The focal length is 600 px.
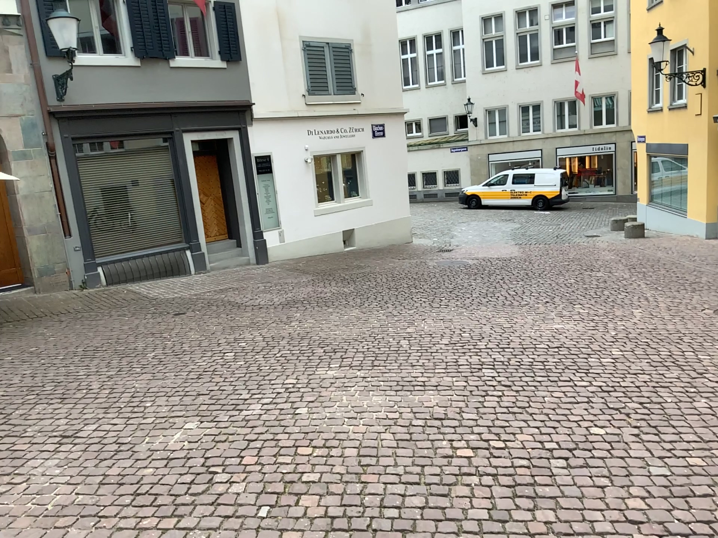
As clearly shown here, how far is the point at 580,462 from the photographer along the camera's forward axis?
10.7 ft

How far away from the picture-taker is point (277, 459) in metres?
3.40

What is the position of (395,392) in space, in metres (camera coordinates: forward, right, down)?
(4.46, 0.32, 0.92)

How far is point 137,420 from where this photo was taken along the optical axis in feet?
13.5

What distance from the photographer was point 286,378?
4.91 m

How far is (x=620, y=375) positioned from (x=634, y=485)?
1837 mm

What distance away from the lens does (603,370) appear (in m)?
4.84

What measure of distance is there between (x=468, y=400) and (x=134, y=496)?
90.1 inches

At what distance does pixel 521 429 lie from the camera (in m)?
3.73

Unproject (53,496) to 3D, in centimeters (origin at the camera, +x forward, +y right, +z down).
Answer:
(306, -153, 116)

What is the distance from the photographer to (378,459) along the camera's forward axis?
3.35 m

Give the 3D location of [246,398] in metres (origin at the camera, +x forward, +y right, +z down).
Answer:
(4.48, -0.80, 0.97)

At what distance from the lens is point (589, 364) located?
4.99m

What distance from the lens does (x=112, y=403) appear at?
4527 millimetres

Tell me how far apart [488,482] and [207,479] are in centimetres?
148
